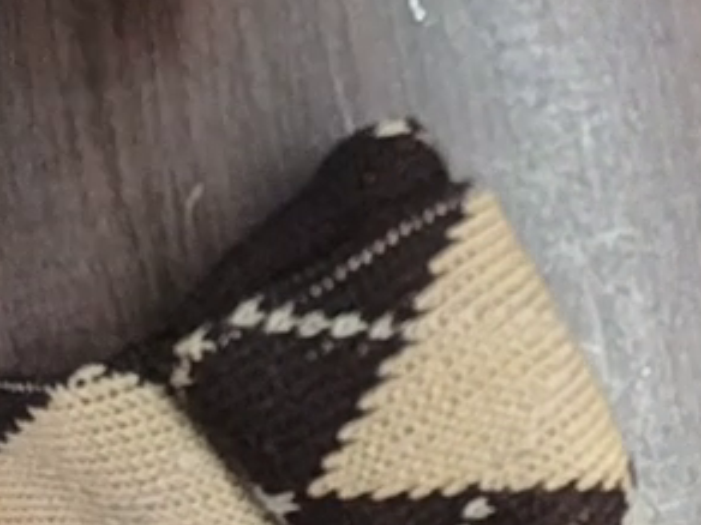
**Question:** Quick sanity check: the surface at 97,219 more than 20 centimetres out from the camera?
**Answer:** No

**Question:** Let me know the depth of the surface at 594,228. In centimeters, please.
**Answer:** 10.5

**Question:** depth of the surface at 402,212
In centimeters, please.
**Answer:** 7.8

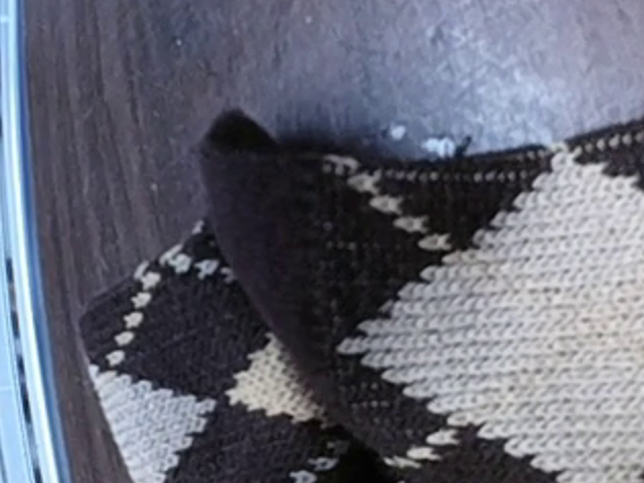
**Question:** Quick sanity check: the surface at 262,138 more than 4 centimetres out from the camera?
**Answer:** Yes

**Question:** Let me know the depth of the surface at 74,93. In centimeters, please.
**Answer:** 15.7

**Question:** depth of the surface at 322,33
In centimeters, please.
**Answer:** 10.1

